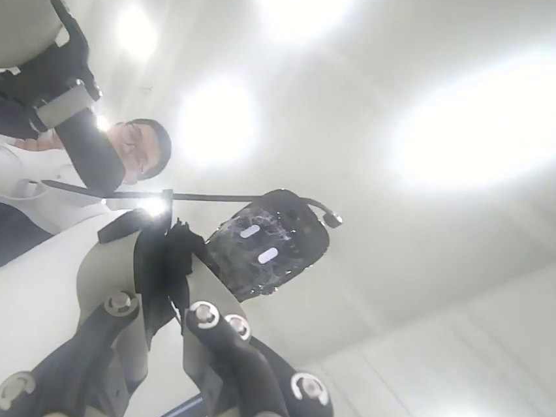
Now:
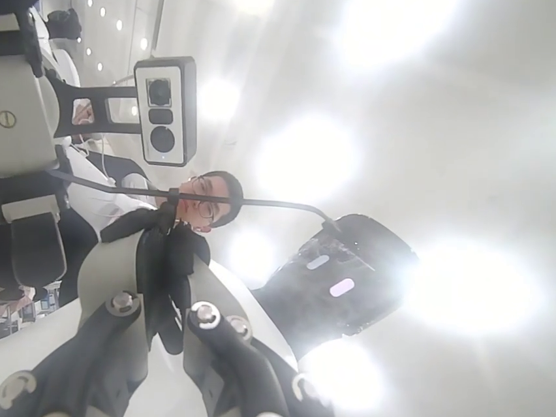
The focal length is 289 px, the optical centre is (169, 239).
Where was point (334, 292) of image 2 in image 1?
[261, 259]
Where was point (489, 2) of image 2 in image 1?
[376, 5]
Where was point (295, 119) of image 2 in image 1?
[212, 77]
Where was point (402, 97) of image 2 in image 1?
[301, 77]
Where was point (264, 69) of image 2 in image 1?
[188, 13]
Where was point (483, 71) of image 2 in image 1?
[360, 68]
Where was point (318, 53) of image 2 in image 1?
[240, 11]
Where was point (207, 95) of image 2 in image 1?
[126, 27]
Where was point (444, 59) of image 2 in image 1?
[336, 49]
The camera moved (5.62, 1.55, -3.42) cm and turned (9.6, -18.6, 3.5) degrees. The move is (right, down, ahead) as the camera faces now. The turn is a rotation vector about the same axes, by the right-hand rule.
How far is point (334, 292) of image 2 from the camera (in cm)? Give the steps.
Match in image 1: (261, 259)
Lens distortion: small
Corrected for the turn = (261, 259) rotated by (-9.6, 18.6, -3.5) degrees = (389, 307)
Shift in x = 389 - 334 = 55 px
Pixels from centre = 389 - 169 = 220 px
Depth = (focal length × move right - pixels from centre × move ahead) / shift = (289 × 5.62 - 220 × (-3.42)) / 55 = (1624.18 - (-752.4)) / 55 = 2376.58 / 55 = 43.2 cm
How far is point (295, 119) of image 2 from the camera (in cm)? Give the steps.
Match in image 1: (212, 77)
Lens distortion: small
Corrected for the turn = (212, 77) rotated by (-9.6, 18.6, -3.5) degrees = (299, 118)
Shift in x = 299 - 295 = 4 px, too small to triangulate
Depth ≈ 415.8 cm
